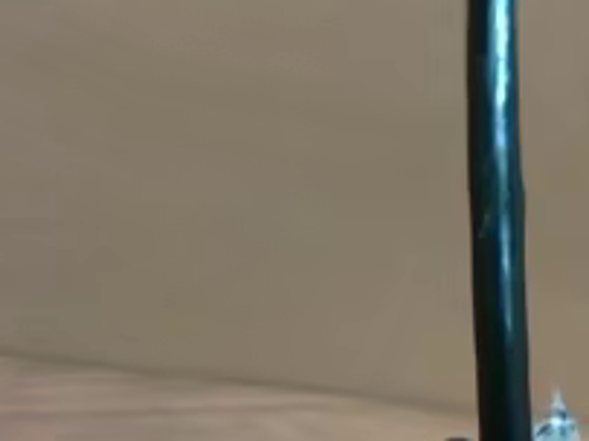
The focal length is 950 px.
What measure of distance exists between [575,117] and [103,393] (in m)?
0.355

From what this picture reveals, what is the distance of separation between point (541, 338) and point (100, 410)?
0.295m

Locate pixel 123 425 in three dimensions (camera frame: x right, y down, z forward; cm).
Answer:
(-10.3, 12.9, 65.0)

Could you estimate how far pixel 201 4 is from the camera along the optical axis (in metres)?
0.500

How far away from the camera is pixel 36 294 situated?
2.094ft

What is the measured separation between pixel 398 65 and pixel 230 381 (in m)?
0.279

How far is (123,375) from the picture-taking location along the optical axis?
67.8 centimetres

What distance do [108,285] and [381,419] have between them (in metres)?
0.211

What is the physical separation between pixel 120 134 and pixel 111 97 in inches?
0.98

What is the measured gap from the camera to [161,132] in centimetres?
55.4

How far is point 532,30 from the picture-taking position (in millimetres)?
499

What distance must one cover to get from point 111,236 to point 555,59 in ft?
0.932

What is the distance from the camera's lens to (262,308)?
644 mm

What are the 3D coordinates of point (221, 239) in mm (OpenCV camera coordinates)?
(-40, 11, 604)

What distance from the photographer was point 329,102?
53.7cm

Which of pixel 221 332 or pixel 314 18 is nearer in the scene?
pixel 314 18

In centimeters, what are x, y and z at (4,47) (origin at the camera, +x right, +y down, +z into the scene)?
(-14.3, -8.9, 52.3)

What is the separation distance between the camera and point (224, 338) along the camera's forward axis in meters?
0.663

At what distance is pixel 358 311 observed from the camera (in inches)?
25.40
